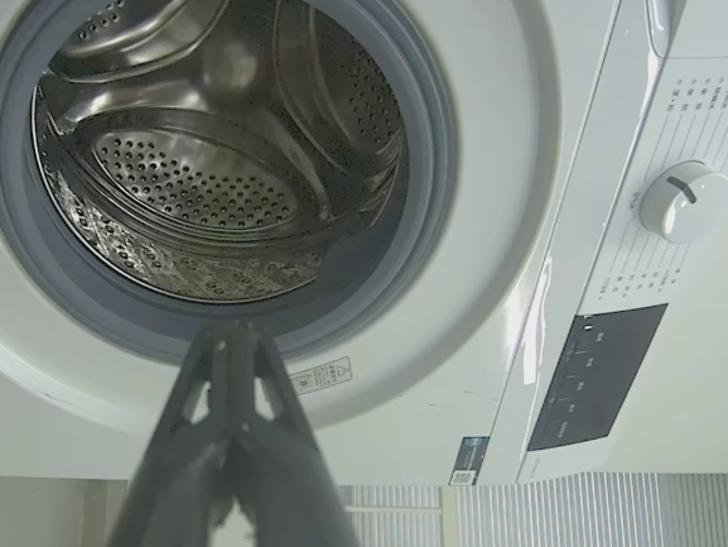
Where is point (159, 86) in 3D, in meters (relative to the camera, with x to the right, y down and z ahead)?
(-0.265, -0.244, 0.786)

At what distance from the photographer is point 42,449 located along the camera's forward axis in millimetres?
547

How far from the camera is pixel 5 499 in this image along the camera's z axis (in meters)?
1.115

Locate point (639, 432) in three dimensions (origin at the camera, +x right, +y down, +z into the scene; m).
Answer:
(0.272, 0.161, 0.676)

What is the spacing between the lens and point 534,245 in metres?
0.506

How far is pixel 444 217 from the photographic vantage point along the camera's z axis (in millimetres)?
496

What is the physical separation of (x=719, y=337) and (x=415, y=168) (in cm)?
34.6

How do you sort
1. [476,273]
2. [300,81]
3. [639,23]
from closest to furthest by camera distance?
[639,23] → [476,273] → [300,81]

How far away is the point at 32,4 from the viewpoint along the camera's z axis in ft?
1.249

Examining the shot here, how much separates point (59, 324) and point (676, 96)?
49.8cm

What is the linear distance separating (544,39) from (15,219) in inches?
15.60

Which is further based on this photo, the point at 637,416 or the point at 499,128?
the point at 637,416

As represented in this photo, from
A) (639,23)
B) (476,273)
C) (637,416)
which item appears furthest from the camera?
(637,416)

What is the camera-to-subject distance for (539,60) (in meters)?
0.440

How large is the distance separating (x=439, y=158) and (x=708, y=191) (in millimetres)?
195

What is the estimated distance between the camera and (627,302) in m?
0.560

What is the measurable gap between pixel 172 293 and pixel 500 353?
0.964ft

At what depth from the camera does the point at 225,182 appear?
0.858 meters

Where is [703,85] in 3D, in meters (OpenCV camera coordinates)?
(0.223, -0.125, 0.466)

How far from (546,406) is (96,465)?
0.430 metres

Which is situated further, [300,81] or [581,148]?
[300,81]

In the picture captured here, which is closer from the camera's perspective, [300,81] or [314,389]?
[314,389]

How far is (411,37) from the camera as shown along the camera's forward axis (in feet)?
1.394
